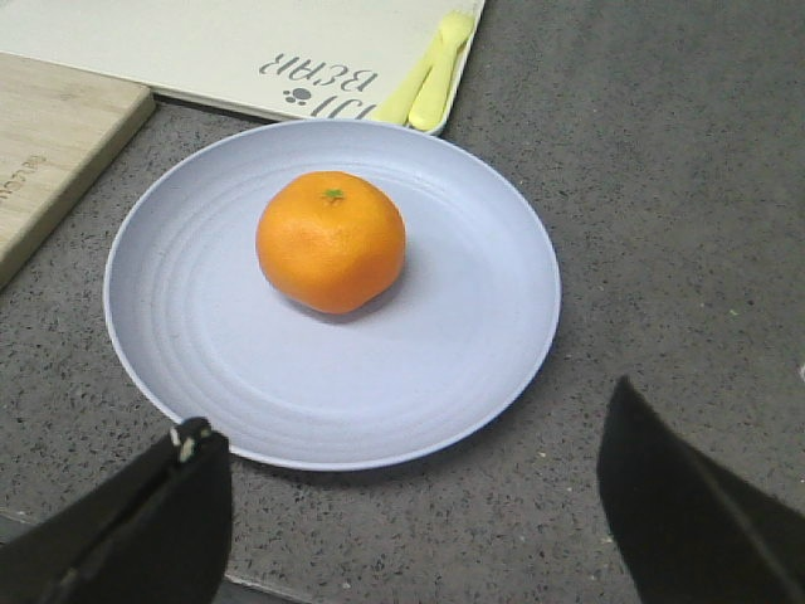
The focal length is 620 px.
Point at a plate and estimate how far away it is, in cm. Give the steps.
Pixel: (225, 341)
Edge pixels: (103, 296), (560, 296)
Size in pixels = 560 - 103 = 457 px
True size ≈ 21.9 cm
Depth = focal length × true size / size in pixels = 620 × 21.9 / 457 = 29.7 cm
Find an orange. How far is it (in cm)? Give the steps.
Pixel: (331, 240)
Edge pixels: (265, 208), (399, 275)
Size in pixels = √((399 - 265)² + (275 - 208)²) = 150 px
True size ≈ 7.5 cm
Depth = focal length × true size / size in pixels = 620 × 7.5 / 150 = 31.0 cm
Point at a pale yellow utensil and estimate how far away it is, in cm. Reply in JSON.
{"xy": [432, 79], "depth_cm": 45.5}
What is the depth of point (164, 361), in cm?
29.1
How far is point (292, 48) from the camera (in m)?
0.480
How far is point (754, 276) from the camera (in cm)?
37.0
